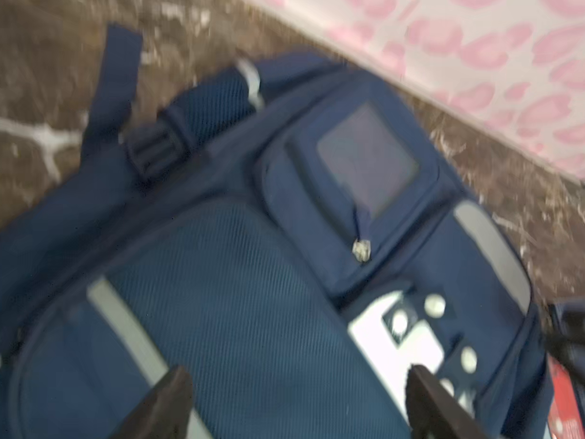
Which one's further back, the point at (359,295) or the point at (140,287)?
(a) the point at (140,287)
(b) the point at (359,295)
Answer: (b) the point at (359,295)
Please compute the straight-line distance between the bag located at (227,291) and the point at (135,64).
(a) 0.185 metres
(b) 0.330 metres
Answer: (a) 0.185 metres
I'm wondering how far the point at (573,110) is from the point at (360,311).
(a) 0.831 metres
(b) 0.330 metres
(c) 0.524 metres
Answer: (c) 0.524 metres
So how far away from us is the bag located at (227,291) in this picture?
(a) 0.185 metres
(b) 0.123 metres
(c) 0.278 metres
Answer: (a) 0.185 metres
How big is the depth gap between the point at (360,311) and the point at (87,316)?
(a) 0.033 metres
(b) 0.315 metres
(c) 0.070 metres
(d) 0.148 metres
Answer: (c) 0.070 metres
Can you tell me whether the point at (322,409) or the point at (573,110) is closer to the camera?
(a) the point at (573,110)
(b) the point at (322,409)
Answer: (b) the point at (322,409)
Please compute the straight-line distance between the point at (359,295) and the point at (322,409).
(a) 0.126 metres
(b) 0.074 metres
Answer: (b) 0.074 metres
Need depth of the point at (135,64) from the camera.
(a) 0.246 metres
(b) 0.116 metres
(c) 0.520 metres
(d) 1.103 metres
Answer: (a) 0.246 metres
